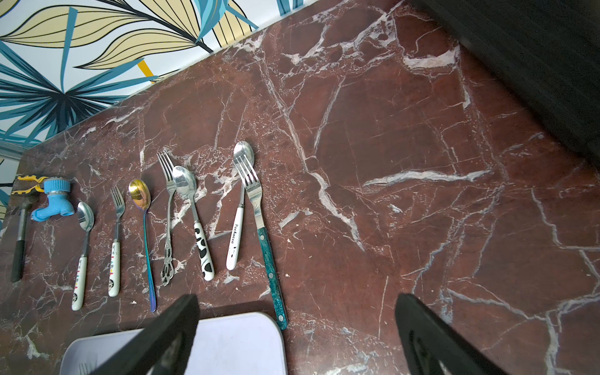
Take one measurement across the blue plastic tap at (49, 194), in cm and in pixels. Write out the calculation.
Physical size ≈ 7.1 cm
Edge pixels: (47, 179), (53, 215)
Size in pixels = sqrt((53 - 47)^2 + (215 - 179)^2) = 36 px
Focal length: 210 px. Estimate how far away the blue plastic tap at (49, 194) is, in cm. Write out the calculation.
Distance = focal length * physical size / size in pixels = 210 * 7.1 / 36 = 41.4 cm
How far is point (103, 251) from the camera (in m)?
0.388
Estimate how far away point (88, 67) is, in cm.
44.1
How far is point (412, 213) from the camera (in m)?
0.242
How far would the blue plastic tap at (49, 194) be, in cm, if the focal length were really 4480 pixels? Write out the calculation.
Distance = focal length * physical size / size in pixels = 4480 * 7.1 / 36 = 883.6 cm
